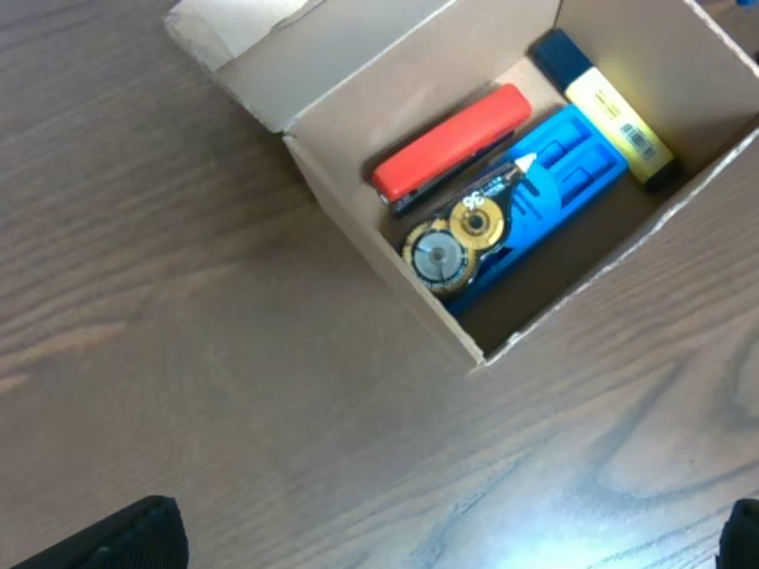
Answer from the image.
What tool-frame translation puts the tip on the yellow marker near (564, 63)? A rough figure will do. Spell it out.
Right seven centimetres, up six centimetres and forward thirty-two centimetres

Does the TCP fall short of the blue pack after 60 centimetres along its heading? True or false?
False

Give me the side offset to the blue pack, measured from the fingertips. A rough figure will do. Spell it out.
Right eight centimetres

